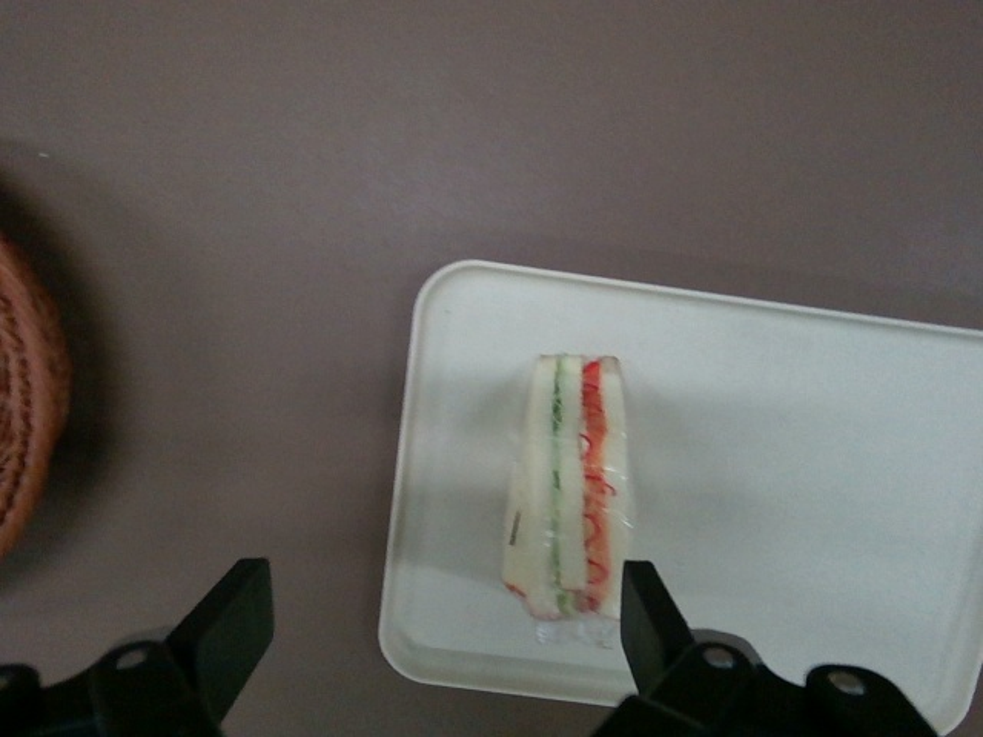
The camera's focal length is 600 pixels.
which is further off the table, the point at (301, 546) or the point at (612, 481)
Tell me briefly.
It's the point at (612, 481).

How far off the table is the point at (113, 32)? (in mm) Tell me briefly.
It's 0 millimeters up.

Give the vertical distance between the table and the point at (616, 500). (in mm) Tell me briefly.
Its height is 66 millimeters.

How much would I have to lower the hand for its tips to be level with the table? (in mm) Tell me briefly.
The drop is 197 millimeters.

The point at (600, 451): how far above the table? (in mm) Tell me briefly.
Its height is 53 millimeters.

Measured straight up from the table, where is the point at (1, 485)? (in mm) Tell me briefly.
Its height is 57 millimeters.

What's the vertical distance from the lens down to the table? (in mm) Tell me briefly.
The camera is at 351 millimeters.

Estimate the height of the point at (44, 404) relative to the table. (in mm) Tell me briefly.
It's 59 millimeters up.

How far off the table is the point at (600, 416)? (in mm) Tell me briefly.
Its height is 39 millimeters.

